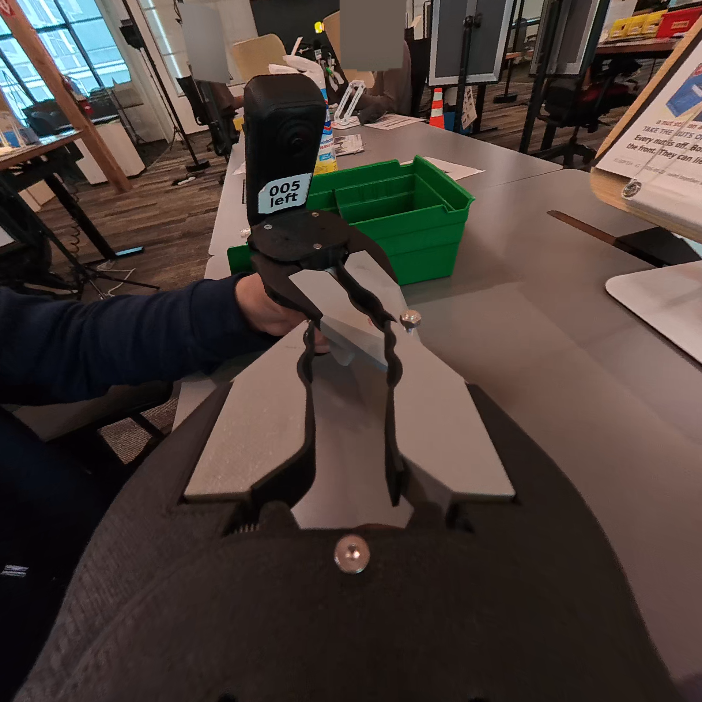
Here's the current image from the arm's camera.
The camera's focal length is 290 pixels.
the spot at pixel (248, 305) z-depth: 28.6 cm
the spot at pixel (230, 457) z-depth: 7.0 cm
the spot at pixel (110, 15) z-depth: 449.8 cm
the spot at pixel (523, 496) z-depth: 6.2 cm
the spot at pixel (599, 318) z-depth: 31.3 cm
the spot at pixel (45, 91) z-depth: 416.5 cm
